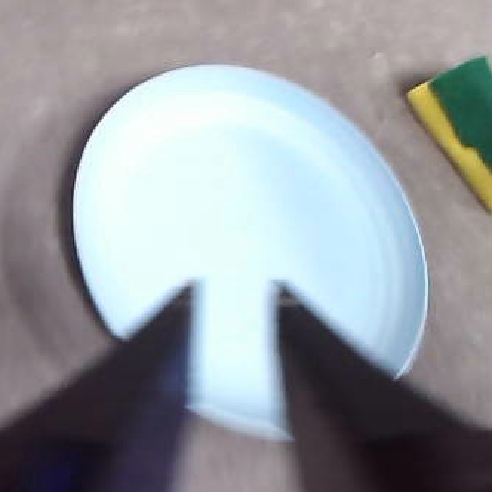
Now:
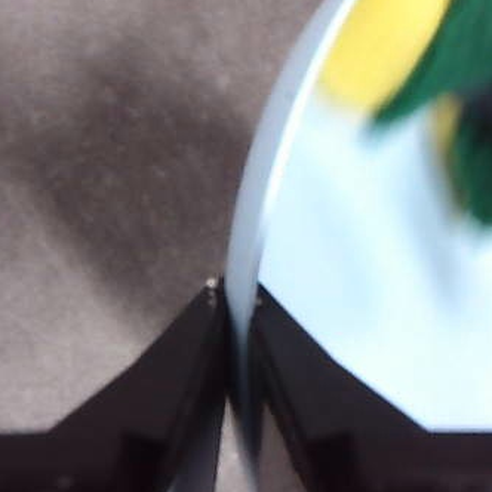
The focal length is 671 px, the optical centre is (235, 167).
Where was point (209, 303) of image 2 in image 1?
on the gripper
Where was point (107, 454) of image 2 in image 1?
on the gripper
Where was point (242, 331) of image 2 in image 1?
on the gripper
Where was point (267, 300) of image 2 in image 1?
on the gripper
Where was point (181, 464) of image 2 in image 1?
on the gripper
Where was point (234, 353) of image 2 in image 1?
on the gripper
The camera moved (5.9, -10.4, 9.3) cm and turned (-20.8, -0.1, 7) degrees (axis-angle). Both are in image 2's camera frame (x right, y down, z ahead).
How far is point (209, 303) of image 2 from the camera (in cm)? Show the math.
Same point in image 1: it moves with the camera, so can't triangulate
Depth by eye ≈ 11.8 cm
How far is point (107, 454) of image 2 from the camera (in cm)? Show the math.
Same point in image 1: it moves with the camera, so can't triangulate
Depth by eye ≈ 5.6 cm
